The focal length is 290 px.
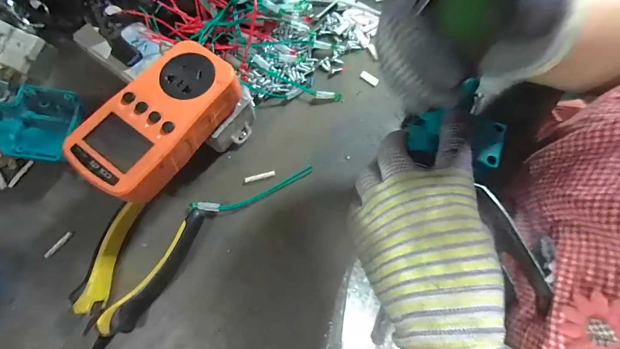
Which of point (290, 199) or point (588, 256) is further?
point (290, 199)

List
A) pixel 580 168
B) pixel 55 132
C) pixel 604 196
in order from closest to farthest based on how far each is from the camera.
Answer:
pixel 604 196 < pixel 580 168 < pixel 55 132

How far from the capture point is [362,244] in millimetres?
201

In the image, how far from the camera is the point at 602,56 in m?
0.222

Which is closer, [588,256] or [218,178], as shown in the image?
[588,256]

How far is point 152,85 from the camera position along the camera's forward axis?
0.212 metres

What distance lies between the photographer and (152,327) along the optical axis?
21.9cm

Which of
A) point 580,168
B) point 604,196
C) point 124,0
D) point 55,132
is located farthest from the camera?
point 124,0

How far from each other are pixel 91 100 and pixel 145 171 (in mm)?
151

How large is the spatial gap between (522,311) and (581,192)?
9.0cm

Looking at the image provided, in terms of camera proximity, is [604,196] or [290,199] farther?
[290,199]

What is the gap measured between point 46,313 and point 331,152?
261mm

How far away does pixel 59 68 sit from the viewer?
286 mm

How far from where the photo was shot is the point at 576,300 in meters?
0.161

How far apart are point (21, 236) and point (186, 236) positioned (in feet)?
0.442

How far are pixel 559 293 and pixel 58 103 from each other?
414 millimetres

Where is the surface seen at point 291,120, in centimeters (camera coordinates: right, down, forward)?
(-1.8, -5.4, 28.5)

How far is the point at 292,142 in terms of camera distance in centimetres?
27.7

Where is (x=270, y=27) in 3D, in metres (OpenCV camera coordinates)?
(-0.043, -0.158, 0.308)

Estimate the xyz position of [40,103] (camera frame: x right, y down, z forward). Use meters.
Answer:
(-0.242, -0.064, 0.257)

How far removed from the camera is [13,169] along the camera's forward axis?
254 millimetres

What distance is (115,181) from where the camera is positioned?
0.624 ft

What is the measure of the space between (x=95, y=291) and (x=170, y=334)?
6.4 centimetres
